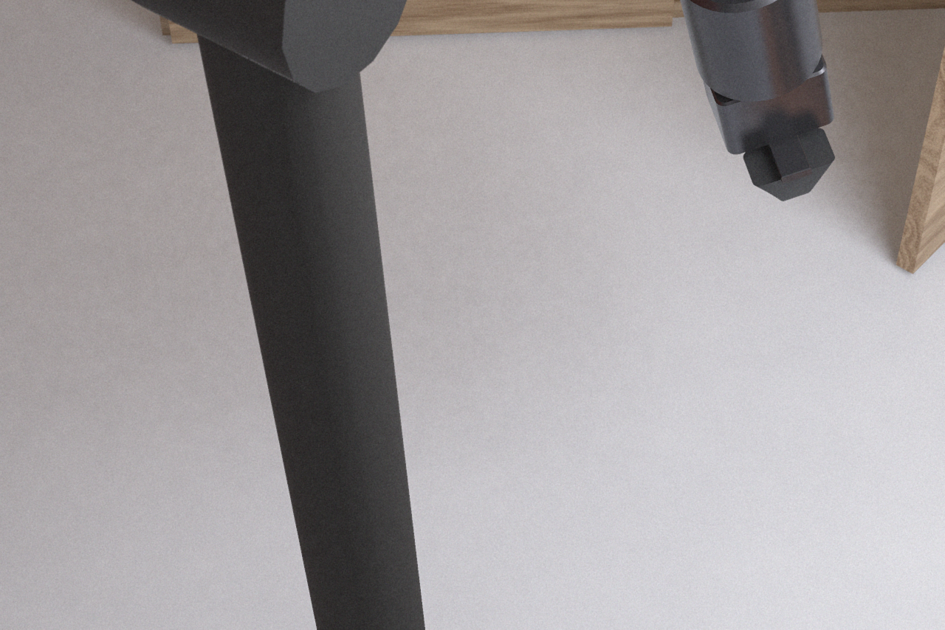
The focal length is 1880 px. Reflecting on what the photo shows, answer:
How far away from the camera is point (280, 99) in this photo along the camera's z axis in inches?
22.31

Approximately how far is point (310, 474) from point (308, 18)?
24.0 centimetres

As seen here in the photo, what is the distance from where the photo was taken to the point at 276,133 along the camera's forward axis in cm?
57.7

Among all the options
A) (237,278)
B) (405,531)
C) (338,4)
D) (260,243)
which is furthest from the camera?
(237,278)

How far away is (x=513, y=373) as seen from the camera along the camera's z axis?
126.3 centimetres

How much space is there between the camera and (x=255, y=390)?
125.4 cm

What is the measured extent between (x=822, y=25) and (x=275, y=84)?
1026 millimetres

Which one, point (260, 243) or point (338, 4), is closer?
point (338, 4)

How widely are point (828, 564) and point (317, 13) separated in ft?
2.357

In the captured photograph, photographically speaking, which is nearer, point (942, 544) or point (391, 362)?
point (391, 362)

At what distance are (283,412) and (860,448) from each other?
0.613 metres

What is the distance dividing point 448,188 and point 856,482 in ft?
1.250

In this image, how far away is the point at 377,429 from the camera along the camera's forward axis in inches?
27.73

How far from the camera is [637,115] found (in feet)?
4.731

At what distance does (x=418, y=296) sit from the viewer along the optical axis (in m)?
1.313

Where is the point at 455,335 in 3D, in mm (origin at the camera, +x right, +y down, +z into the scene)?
(-12, 14, 1287)

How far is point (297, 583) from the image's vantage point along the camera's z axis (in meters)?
1.147

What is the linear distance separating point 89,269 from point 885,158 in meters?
0.592

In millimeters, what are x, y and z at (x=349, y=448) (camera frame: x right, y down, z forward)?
(-46, 50, 703)

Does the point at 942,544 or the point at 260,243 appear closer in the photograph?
the point at 260,243

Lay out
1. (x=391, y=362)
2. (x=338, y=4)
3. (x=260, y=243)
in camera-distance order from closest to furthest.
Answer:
(x=338, y=4), (x=260, y=243), (x=391, y=362)

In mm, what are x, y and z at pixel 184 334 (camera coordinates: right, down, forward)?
(-198, 13, 1290)

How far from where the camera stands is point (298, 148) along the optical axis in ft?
1.914
